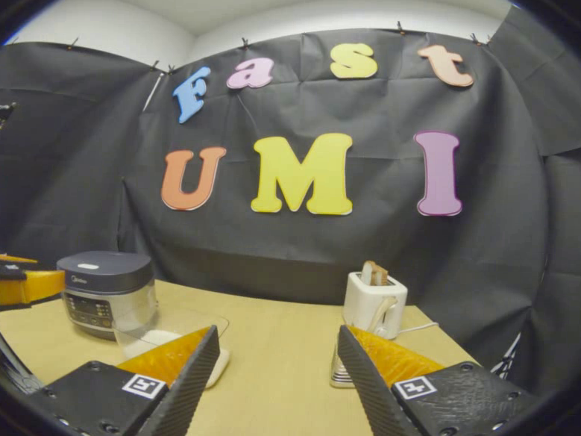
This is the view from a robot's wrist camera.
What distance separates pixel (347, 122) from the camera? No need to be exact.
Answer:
81 cm
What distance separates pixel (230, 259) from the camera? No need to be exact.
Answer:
89 cm
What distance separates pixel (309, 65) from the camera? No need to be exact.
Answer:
86 cm
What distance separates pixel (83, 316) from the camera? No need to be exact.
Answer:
34 cm
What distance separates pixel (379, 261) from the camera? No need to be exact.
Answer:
77 cm
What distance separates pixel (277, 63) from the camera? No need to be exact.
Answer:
90 cm
